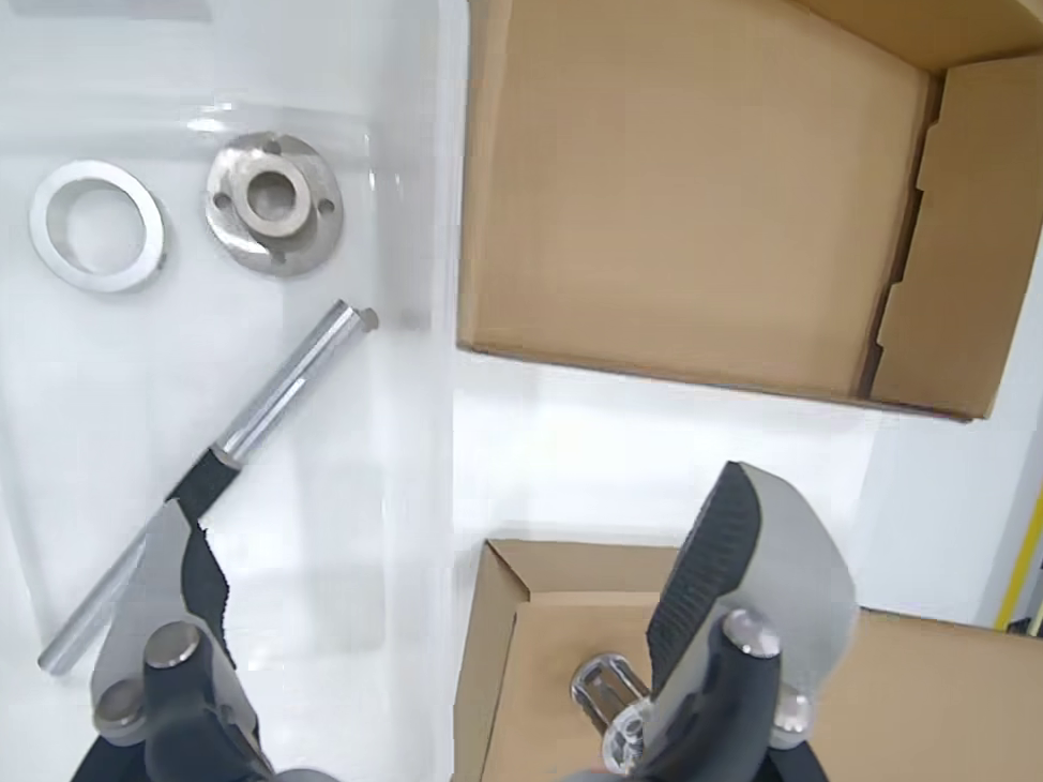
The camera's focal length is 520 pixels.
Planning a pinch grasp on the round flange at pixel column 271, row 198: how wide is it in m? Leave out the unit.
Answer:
0.059
